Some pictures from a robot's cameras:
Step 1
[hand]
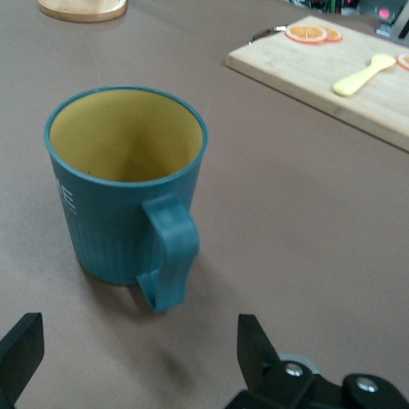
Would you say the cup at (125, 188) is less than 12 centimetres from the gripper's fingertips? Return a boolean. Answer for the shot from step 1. true
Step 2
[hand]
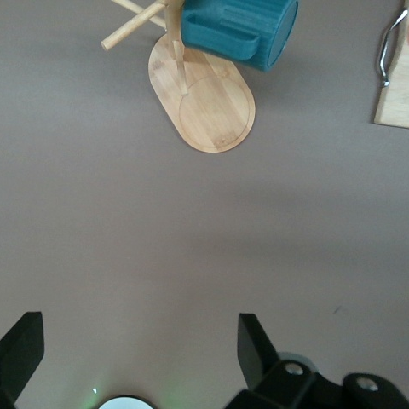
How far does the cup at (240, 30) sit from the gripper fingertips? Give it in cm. The gap is 29.3 centimetres.
